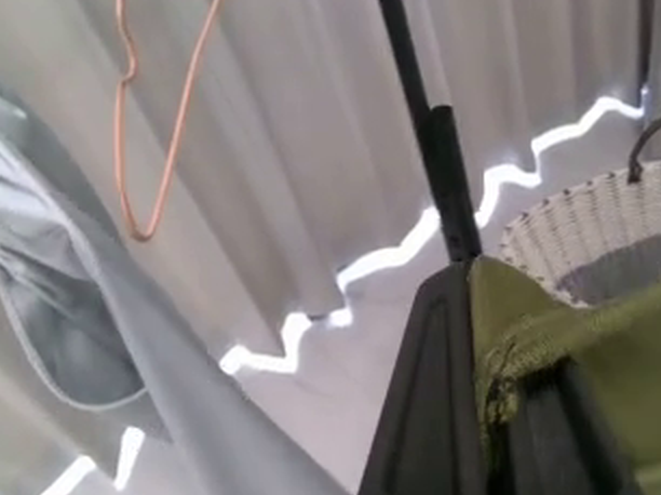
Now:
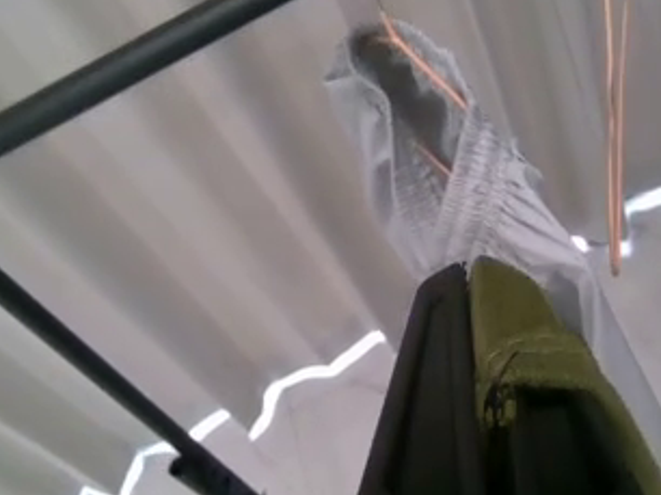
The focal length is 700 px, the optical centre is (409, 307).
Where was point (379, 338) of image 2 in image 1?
[88, 465]
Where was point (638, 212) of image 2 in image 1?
[353, 281]
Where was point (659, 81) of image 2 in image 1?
[341, 144]
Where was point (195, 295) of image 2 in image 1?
out of view
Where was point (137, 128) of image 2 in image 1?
out of view
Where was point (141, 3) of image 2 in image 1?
out of view
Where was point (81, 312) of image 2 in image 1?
out of view
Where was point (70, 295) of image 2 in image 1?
out of view
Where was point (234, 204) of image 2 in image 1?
out of view
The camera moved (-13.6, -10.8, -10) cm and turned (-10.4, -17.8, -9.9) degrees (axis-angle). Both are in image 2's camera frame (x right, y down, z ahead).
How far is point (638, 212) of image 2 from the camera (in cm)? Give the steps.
In image 1: (353, 281)
Lens distortion: small
Corrected for the turn = (353, 281) rotated by (10.4, 17.8, 9.9) degrees = (592, 158)
Disparity in y = 158 − 212 = -54 px
Pixels from centre = 158 − 307 = -149 px
Depth = (focal length × move down − pixels from centre × move ahead) / disparity = (700 × (-10.8) − (-149) × (-10)) / (-54) = (-7560 − 1490) / (-54) = -9050 / (-54) = 167.6 cm
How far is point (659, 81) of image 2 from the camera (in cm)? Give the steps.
In image 1: (341, 144)
Lens distortion: small
Corrected for the turn = (341, 144) rotated by (10.4, 17.8, 9.9) degrees = (607, 5)
Disparity in y = 5 − 81 = -76 px
Pixels from centre = 5 − 307 = -302 px
Depth = (focal length × move down − pixels from centre × move ahead) / disparity = (700 × (-10.8) − (-302) × (-10)) / (-76) = (-7560 − 3020) / (-76) = -10580 / (-76) = 139.2 cm
